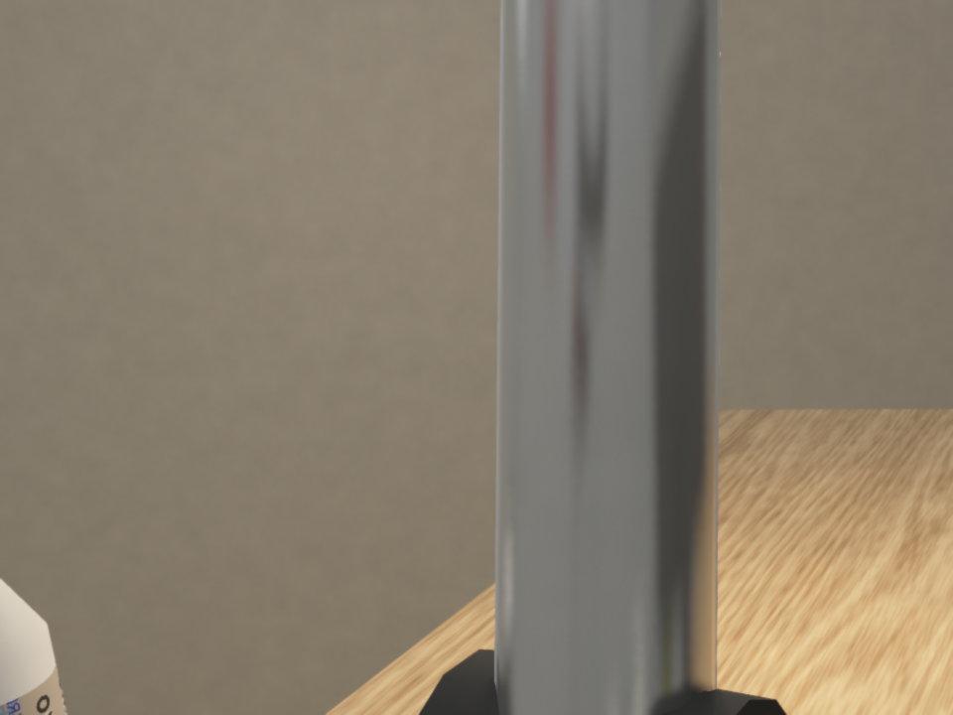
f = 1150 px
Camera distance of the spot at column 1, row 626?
around 508 mm
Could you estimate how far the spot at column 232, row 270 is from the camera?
around 2409 mm
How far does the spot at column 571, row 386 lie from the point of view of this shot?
around 335 mm
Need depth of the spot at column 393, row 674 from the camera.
around 879 mm
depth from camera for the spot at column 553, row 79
around 341 mm
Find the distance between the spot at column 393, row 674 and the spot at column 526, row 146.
around 619 mm
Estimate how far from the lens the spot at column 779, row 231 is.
around 2571 mm
